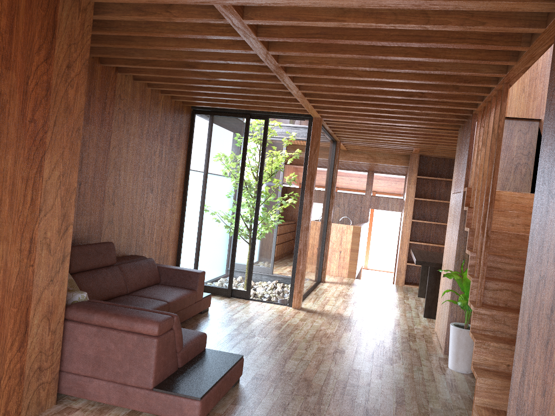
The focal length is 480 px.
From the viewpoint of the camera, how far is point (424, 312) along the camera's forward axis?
19.8ft

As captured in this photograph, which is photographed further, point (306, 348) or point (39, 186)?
point (306, 348)

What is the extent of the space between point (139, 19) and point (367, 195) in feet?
28.0

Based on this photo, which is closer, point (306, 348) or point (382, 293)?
point (306, 348)

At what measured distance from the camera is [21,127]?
228 centimetres

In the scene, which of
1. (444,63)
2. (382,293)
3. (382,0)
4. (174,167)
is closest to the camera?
(382,0)

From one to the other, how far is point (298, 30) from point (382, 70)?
79 cm

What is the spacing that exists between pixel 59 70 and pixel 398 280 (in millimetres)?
6910

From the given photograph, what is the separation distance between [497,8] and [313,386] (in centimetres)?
263

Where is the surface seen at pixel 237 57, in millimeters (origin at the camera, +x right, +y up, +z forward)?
(-356, 1143, 3586)

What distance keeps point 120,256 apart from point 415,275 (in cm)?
559

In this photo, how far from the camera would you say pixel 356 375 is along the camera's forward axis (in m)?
3.76

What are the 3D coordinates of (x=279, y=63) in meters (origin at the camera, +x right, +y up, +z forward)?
(-0.04, 1.08, 3.52)

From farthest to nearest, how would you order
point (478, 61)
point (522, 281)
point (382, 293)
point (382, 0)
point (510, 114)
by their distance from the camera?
point (382, 293) → point (510, 114) → point (522, 281) → point (478, 61) → point (382, 0)

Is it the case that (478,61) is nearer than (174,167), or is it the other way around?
(478,61)

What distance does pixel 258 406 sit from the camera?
9.92ft

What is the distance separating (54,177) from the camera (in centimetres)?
254

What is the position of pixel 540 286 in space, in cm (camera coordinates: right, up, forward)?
(105, -31, 199)

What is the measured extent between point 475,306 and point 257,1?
8.14 ft

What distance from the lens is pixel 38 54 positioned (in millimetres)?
2334

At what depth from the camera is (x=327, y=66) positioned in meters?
3.46

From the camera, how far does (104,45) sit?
11.6 ft

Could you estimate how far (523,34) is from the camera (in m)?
2.64
